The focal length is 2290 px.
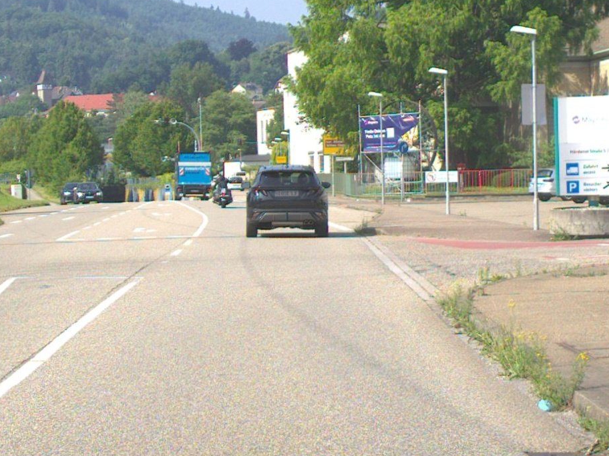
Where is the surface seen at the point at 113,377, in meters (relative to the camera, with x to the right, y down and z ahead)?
(-1.46, 1.14, 17.53)

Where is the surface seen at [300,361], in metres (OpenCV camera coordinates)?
(-0.04, 1.11, 19.18)

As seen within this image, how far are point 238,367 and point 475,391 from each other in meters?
2.38

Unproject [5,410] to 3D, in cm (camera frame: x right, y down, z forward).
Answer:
(-196, 119, 1495)

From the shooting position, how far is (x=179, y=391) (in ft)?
53.8

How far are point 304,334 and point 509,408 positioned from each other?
6.88m

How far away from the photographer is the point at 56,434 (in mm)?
13653

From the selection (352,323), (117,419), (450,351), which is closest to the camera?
(117,419)

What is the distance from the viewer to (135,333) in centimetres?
2217

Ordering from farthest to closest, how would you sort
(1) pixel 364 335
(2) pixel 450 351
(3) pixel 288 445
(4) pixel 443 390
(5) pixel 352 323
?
(5) pixel 352 323 > (1) pixel 364 335 > (2) pixel 450 351 > (4) pixel 443 390 > (3) pixel 288 445

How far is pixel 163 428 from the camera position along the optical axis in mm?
14119

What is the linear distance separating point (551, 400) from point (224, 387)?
104 inches

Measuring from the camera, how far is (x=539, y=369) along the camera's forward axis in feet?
55.8

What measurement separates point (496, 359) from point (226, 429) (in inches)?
224

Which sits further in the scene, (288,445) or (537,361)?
(537,361)

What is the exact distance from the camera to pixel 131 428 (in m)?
14.1

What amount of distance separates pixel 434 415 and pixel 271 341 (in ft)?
21.1

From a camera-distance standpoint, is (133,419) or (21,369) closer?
(133,419)

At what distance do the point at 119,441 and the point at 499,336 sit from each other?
7860 mm

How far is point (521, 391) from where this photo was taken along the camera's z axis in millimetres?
16786

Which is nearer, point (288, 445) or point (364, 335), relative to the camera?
point (288, 445)

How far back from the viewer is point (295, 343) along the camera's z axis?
20962mm

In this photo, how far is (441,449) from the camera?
517 inches
